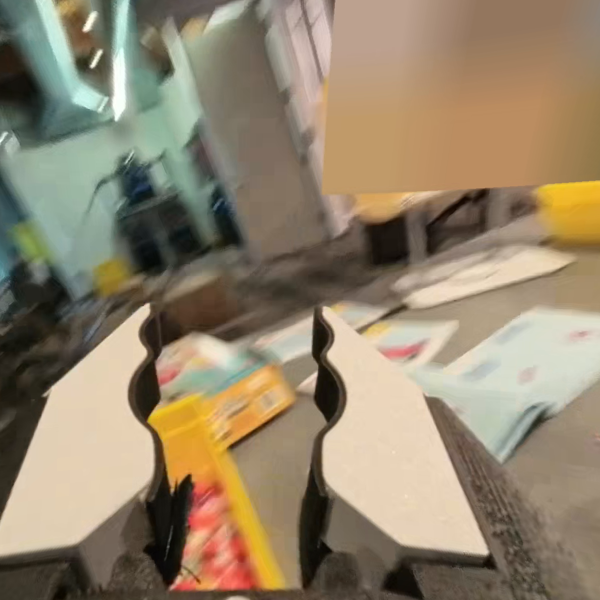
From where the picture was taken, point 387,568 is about 6.2 cm away.
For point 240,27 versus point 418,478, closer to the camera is point 418,478.
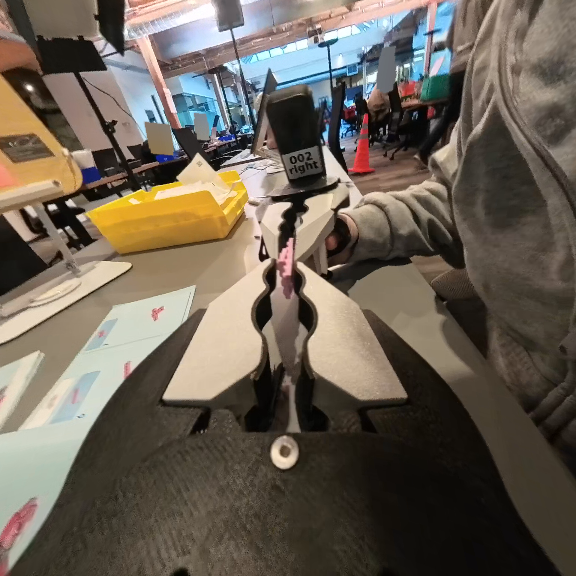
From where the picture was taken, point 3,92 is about 39.9 cm away.
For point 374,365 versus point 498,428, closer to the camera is point 374,365.
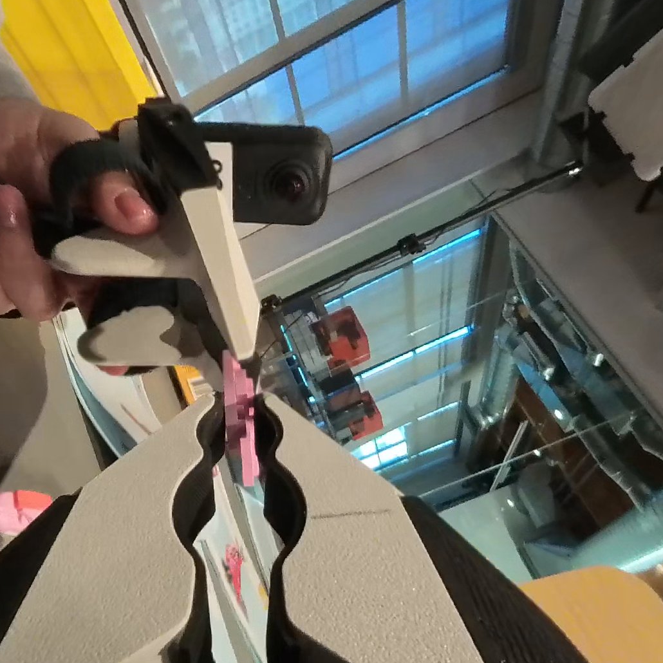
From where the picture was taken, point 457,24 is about 368.3 cm away.
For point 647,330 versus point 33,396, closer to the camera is point 33,396.
